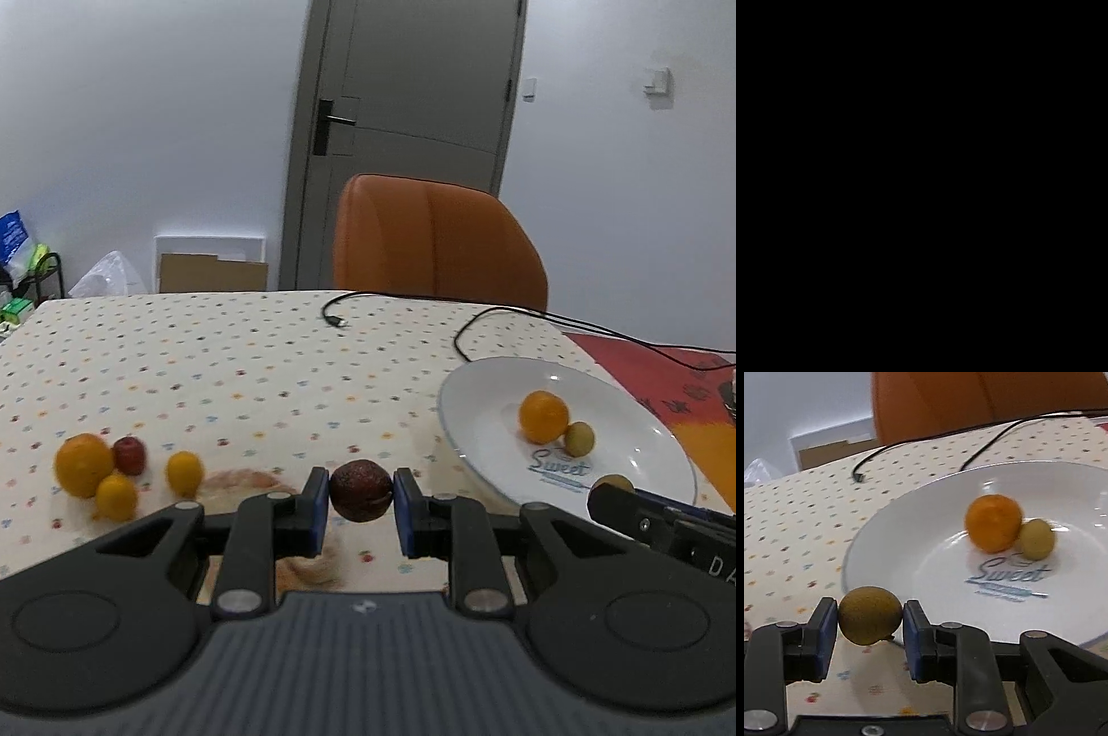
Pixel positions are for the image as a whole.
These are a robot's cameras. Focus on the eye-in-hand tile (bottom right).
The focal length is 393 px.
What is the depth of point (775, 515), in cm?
45.7
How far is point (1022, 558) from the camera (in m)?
0.251
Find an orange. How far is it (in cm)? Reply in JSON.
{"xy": [993, 522], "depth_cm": 25.3}
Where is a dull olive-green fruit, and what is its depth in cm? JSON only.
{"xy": [870, 621], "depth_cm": 13.3}
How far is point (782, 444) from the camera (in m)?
1.831
